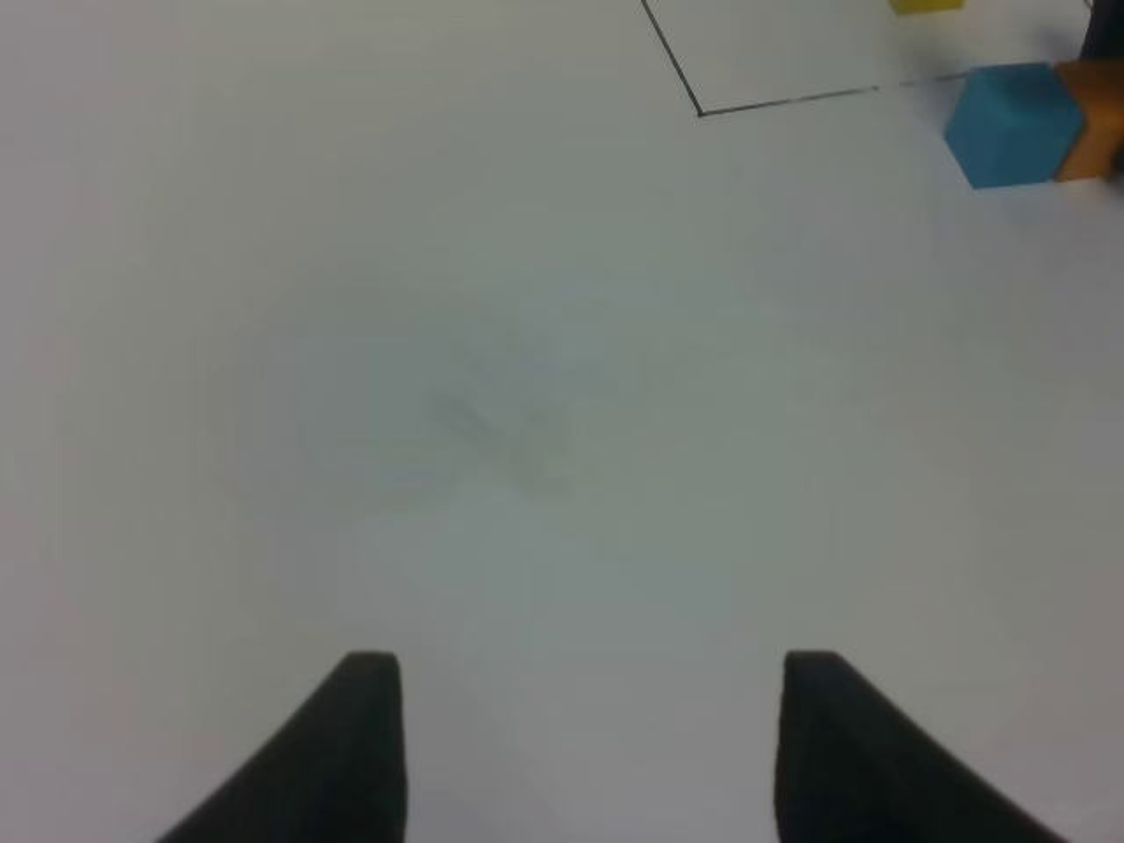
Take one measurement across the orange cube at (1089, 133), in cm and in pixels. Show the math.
Real size ≈ 5.3 cm
Opposite edges: (1089, 60), (1089, 176)
Size in pixels = 176 − 60 = 116 px
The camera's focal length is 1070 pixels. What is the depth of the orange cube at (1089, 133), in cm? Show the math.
Depth = focal length × real size ÷ size in pixels = 1070 × 5.3 ÷ 116 = 48.9 cm
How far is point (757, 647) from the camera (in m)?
0.376
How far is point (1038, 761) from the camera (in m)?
0.356
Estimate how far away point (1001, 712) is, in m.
0.365
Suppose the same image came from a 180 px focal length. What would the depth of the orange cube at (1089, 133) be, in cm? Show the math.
Depth = focal length × real size ÷ size in pixels = 180 × 5.3 ÷ 116 = 8.2 cm
